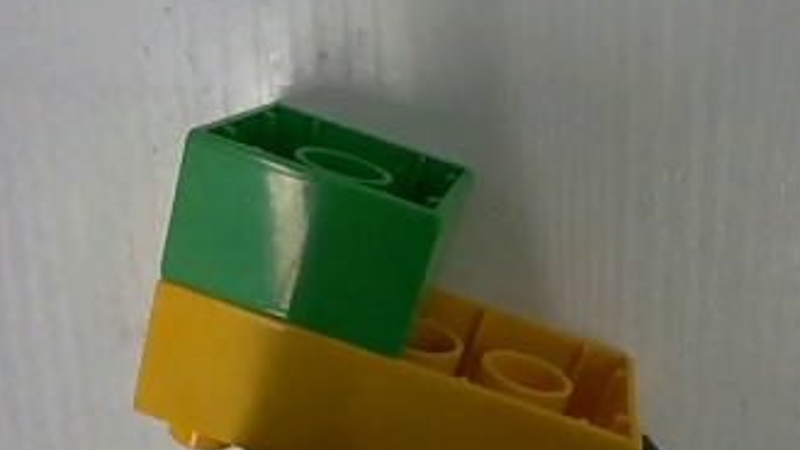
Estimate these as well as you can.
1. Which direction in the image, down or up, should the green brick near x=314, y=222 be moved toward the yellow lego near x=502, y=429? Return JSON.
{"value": "down"}
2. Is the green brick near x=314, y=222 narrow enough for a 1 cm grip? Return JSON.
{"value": false}
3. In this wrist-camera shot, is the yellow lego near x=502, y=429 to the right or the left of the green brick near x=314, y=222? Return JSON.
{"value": "right"}
